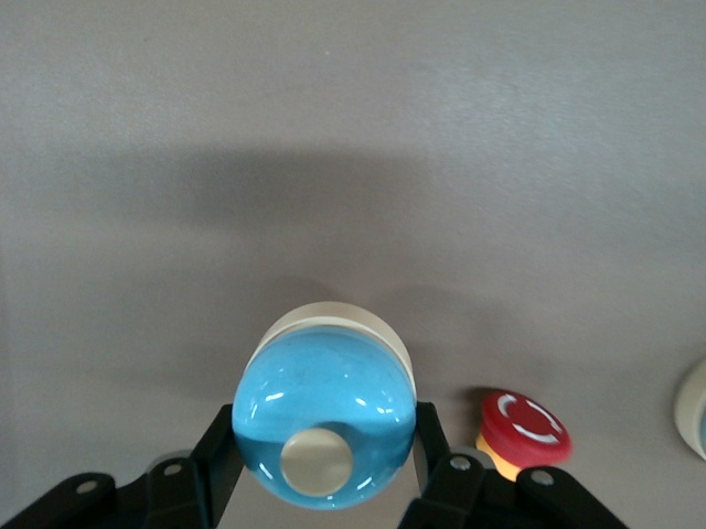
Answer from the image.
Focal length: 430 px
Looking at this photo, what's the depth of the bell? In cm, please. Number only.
12.0

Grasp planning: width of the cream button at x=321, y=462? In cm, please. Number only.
2.0

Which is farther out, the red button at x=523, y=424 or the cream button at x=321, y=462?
red button

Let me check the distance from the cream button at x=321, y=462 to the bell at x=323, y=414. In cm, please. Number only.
1.2

